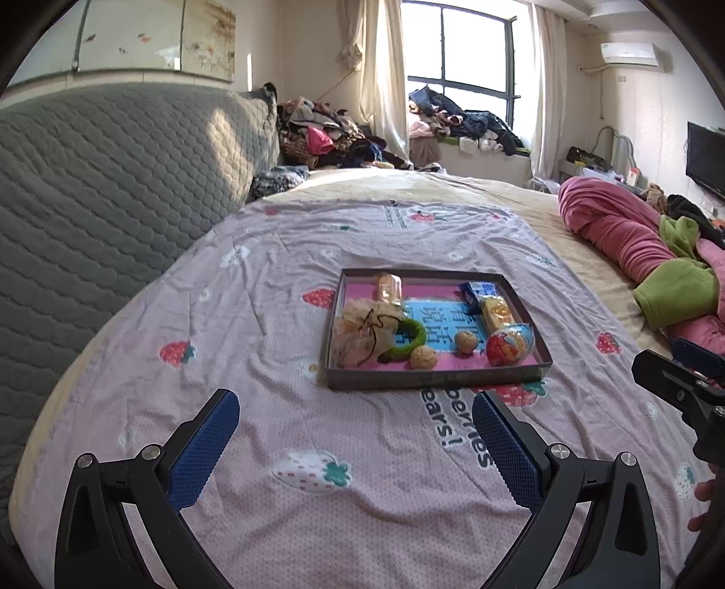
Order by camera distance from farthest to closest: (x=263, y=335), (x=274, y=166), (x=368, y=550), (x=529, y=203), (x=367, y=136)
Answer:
(x=367, y=136), (x=274, y=166), (x=529, y=203), (x=263, y=335), (x=368, y=550)

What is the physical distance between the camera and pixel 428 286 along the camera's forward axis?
0.499 m

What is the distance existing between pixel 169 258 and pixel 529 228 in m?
1.065

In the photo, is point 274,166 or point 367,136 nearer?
point 274,166

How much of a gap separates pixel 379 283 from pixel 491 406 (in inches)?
14.92

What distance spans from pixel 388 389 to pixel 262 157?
131.1 cm

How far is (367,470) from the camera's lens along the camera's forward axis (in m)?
0.241

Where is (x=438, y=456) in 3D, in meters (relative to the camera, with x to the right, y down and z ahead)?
(0.082, 0.149, 0.250)

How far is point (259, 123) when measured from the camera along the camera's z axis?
119.0 cm

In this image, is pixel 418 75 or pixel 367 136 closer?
pixel 367 136

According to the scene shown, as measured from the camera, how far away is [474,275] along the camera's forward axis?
0.486 meters

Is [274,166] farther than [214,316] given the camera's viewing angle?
Yes

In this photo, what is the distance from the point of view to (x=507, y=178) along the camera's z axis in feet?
7.960

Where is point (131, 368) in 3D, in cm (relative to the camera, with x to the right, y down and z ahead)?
(-33.9, 8.6, 31.1)

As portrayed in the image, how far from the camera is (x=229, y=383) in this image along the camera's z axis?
0.321 meters

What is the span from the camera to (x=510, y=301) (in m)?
0.444

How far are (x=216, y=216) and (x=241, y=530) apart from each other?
95.9 centimetres

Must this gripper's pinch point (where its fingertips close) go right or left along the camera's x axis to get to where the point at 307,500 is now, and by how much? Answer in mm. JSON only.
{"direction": "left", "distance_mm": 46}

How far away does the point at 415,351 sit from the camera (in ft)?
1.120

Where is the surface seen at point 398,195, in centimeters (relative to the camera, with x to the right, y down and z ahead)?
(15.8, -45.9, 103.7)

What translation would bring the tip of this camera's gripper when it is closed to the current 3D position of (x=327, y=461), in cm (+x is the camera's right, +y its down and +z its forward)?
(-3.0, 11.4, 11.8)

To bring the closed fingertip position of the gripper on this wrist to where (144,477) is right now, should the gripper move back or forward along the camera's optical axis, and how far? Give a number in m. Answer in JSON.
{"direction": "back", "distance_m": 0.081}

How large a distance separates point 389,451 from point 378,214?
681mm

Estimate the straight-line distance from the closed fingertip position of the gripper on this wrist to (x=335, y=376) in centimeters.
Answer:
19.9

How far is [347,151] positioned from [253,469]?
188.4cm

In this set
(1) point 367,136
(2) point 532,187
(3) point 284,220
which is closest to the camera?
(3) point 284,220

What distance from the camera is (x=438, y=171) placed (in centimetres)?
211.1
